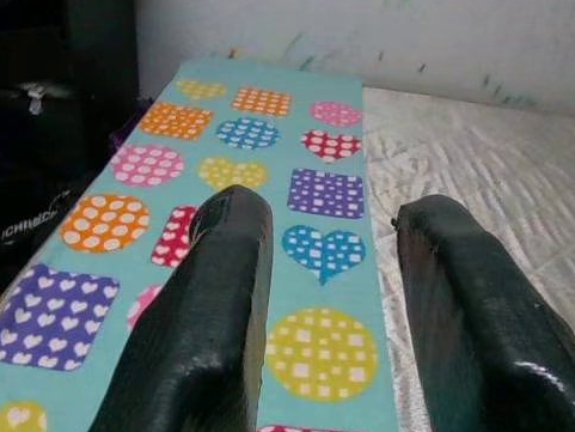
(1) Tell me how far into the scene point (29, 87) sits, measured from the camera. (in inches)
Solution: 41.2 inches from the camera.
(2) which of point (233, 168) and point (552, 156) does the camera see from farther away
Solution: Farther: point (552, 156)
(3) Find the depth of point (373, 345). (in inches)
Solution: It's 23.9 inches away.
(4) Give me the depth of point (252, 176). (in inches)
Solution: Its depth is about 34.6 inches.
(5) Pick the farther one: point (384, 205) or point (285, 129).
Solution: Point (285, 129) sits farther back.
(6) Not the pixel distance, the real one: how far is point (552, 156) from point (384, 205)? (in inches)
Solution: The distance is about 20.4 inches.
